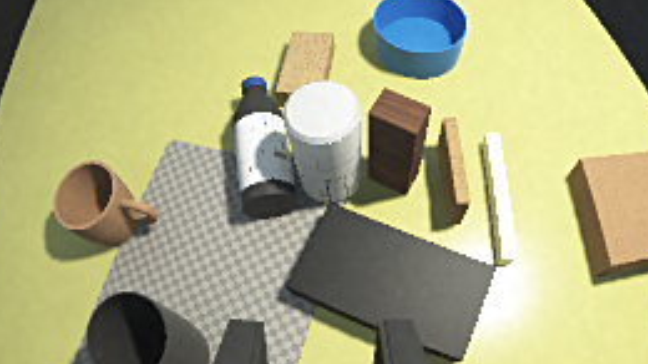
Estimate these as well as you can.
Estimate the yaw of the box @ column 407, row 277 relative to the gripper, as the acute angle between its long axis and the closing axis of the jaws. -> 26 degrees.
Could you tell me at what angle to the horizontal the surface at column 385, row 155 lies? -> 90 degrees.
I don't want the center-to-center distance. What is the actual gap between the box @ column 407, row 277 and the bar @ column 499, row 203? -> 1.5 cm.
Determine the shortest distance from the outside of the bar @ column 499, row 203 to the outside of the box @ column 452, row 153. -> 3.5 cm.
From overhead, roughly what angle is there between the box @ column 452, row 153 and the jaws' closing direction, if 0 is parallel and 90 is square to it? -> 89 degrees.
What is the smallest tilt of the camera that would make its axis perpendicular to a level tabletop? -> 27 degrees.
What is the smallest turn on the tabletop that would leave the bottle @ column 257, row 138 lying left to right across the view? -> 79 degrees.
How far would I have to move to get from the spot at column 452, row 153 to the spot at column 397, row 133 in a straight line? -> 7.9 cm.
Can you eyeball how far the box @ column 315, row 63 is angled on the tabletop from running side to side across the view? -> 81 degrees.
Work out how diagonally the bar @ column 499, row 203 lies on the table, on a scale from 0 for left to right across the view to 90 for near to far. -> 87 degrees.
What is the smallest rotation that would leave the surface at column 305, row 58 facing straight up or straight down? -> 0 degrees.
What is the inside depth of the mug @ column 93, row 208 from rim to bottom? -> 6.3 cm.
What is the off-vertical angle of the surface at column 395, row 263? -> 90 degrees.
